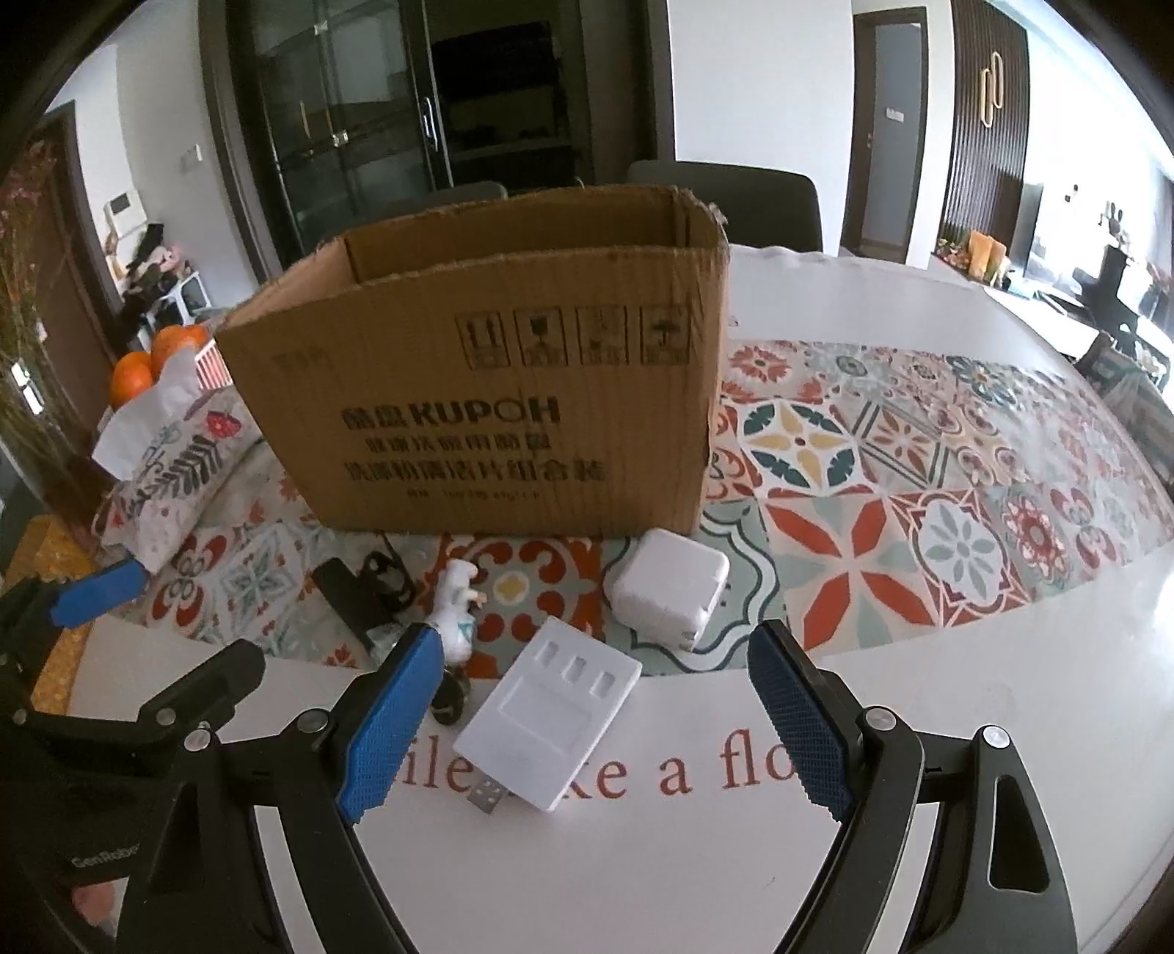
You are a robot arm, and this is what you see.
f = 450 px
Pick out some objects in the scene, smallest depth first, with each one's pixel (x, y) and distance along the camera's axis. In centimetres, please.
cardboard box: [547, 362], 15.9 cm
white cube charger: [671, 585], 18.8 cm
white figurine: [450, 616], 19.1 cm
black cable: [387, 575], 21.5 cm
black chair: [483, 190], 55.9 cm
black chair: [761, 208], 64.3 cm

